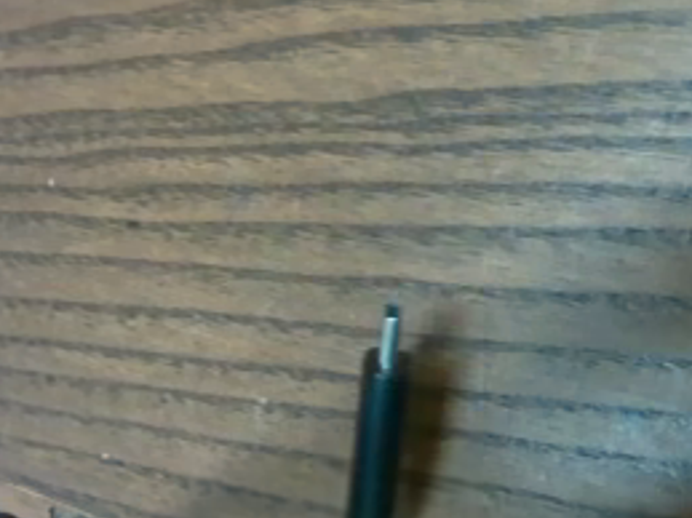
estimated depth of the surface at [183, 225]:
0.153 meters
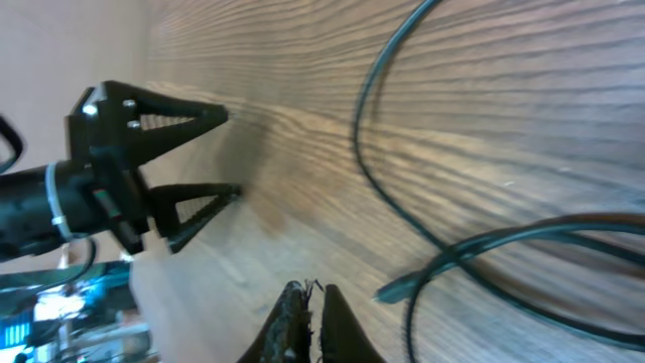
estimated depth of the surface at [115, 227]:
0.230 meters
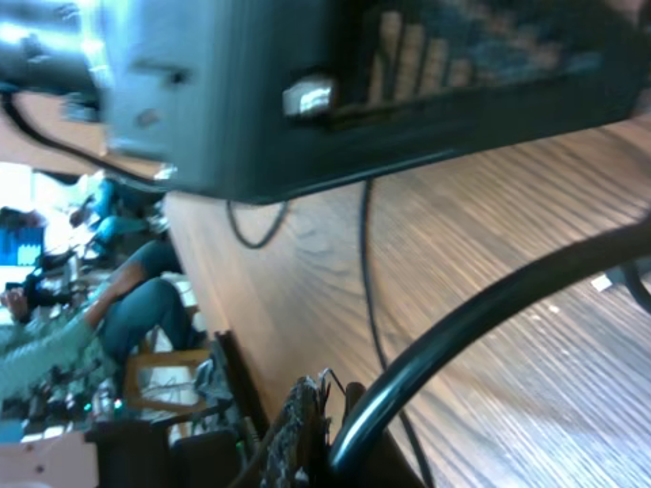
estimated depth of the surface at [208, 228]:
0.623 meters
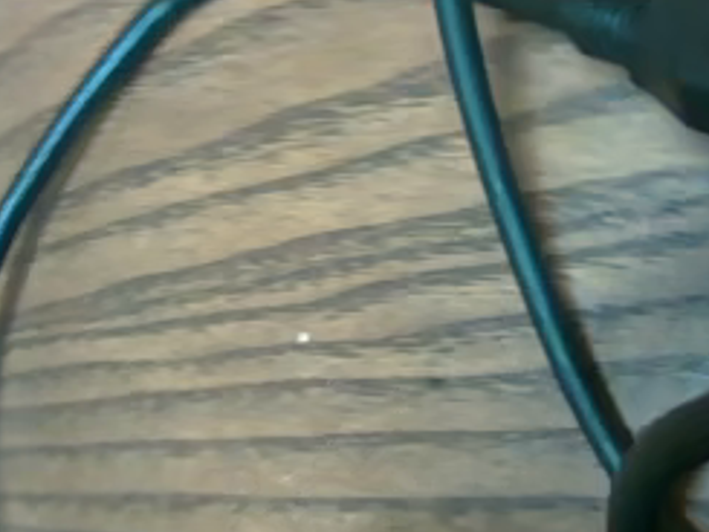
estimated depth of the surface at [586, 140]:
0.107 meters
